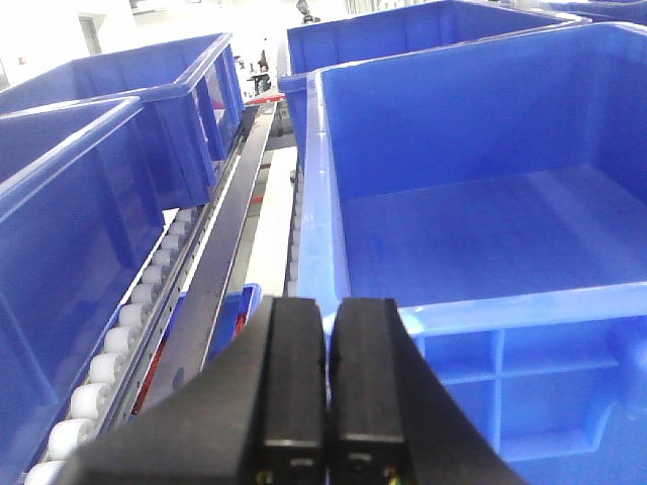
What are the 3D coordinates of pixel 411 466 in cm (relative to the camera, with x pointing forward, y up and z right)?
(7.1, -3.5, 1.4)

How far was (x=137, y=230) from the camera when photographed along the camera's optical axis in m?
0.561

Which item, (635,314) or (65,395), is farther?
(65,395)

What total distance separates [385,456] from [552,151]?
577 mm

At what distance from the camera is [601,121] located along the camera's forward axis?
53.7cm

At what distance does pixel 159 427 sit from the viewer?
6.9 centimetres

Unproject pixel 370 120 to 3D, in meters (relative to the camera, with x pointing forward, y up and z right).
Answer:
(0.559, 0.112, 0.065)

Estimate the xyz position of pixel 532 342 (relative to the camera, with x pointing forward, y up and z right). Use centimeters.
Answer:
(18.2, -4.4, 8.0)

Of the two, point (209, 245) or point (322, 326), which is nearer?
point (322, 326)

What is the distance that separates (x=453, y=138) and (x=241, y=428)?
0.541 meters

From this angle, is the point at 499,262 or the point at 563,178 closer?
the point at 499,262

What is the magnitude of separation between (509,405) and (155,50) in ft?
3.033

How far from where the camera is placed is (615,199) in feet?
1.664

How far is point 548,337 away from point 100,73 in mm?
962

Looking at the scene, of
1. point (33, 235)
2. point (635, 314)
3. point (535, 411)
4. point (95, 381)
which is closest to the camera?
point (635, 314)

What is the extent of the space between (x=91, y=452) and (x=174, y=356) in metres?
0.373

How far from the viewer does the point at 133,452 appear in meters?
0.062

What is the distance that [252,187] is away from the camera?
70.1 cm

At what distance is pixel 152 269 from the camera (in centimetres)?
57.3

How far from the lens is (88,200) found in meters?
0.458

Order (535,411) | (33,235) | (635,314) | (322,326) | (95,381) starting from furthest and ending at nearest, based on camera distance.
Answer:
(95,381), (33,235), (535,411), (635,314), (322,326)

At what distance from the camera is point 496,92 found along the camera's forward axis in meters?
0.544

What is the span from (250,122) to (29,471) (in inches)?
28.91
